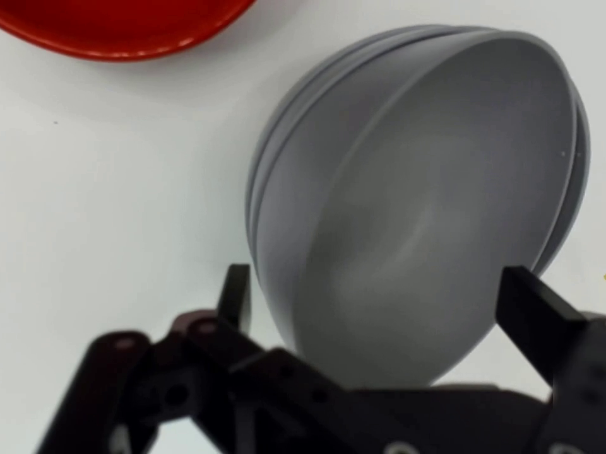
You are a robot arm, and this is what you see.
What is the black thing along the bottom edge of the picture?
a robot gripper
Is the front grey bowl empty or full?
empty
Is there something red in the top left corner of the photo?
yes
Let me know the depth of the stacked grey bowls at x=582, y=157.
23.7 centimetres
